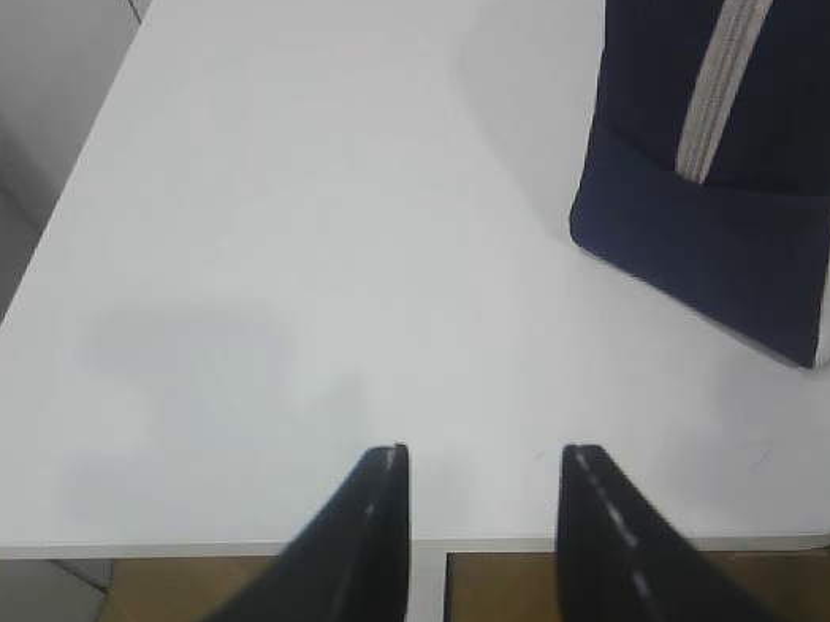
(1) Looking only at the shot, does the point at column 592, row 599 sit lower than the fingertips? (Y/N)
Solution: Y.
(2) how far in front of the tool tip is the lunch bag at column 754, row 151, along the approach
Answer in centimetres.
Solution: About 15.8 cm.
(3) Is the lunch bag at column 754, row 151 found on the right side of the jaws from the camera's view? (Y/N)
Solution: Y.
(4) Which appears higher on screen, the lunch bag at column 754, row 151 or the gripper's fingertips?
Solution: The lunch bag at column 754, row 151.
